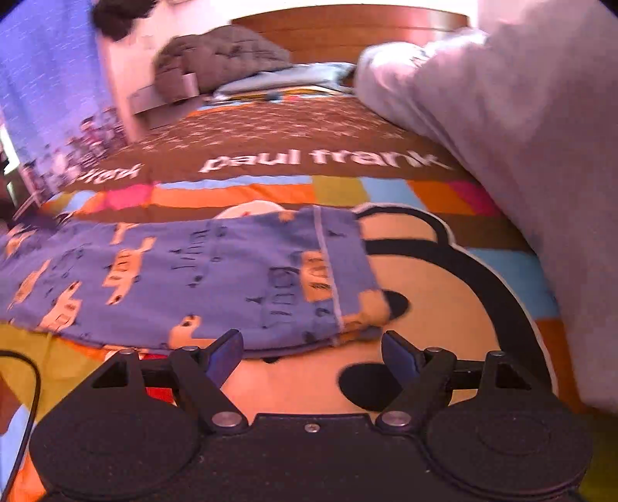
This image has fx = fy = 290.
Operator: Where along the depth axis is the pants at x=185, y=278, counting from the camera? Roughly is fine.
Robot: I'd estimate 22 cm.
Operator: Any bedspread in view? Yes or no?
Robot: yes
Operator: The point at x=82, y=243 from the wooden headboard at x=347, y=27, distance? Roughly is fine.
Robot: ~172 cm
Operator: How far from the camera would you say the point at x=140, y=62 is? Roughly is fine.
Robot: Close to 113 cm.
Operator: So how far away from us is the point at x=469, y=113 in this picture? Roughly is fine.
Robot: Its depth is about 25 cm.
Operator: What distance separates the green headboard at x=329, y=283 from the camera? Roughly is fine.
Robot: I can't see the green headboard here.
